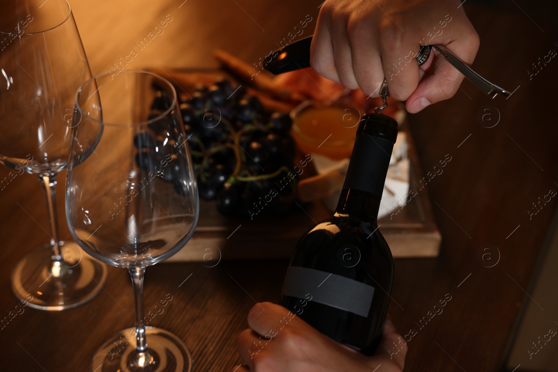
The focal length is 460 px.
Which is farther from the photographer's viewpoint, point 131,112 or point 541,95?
point 541,95

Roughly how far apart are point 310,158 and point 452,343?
0.35m

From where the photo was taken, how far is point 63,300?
60 centimetres

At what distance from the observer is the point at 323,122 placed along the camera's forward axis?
83 centimetres

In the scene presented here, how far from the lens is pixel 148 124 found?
1.26 ft

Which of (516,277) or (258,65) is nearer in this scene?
(516,277)

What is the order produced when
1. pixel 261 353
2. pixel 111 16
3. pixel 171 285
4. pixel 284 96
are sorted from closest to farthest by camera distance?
pixel 261 353
pixel 171 285
pixel 284 96
pixel 111 16

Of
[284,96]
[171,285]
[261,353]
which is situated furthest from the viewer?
[284,96]

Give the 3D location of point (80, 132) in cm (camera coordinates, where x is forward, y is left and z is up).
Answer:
(40, 17, 5)

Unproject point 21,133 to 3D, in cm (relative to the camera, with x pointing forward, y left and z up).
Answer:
(51, 29, 6)

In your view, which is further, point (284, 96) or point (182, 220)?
point (284, 96)

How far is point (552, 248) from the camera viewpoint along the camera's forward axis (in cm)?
51

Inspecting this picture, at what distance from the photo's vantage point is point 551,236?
0.51 meters

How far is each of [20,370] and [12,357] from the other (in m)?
0.02

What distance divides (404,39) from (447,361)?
38 centimetres

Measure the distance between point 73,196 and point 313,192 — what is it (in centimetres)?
36

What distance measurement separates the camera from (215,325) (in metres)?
0.58

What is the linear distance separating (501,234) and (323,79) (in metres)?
0.45

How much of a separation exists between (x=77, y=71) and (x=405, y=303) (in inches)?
19.4

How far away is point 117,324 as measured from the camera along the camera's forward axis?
0.58 metres

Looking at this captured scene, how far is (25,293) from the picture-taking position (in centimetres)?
60

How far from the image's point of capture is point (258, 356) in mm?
436

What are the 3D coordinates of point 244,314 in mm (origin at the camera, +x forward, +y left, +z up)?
(588, 44, -163)
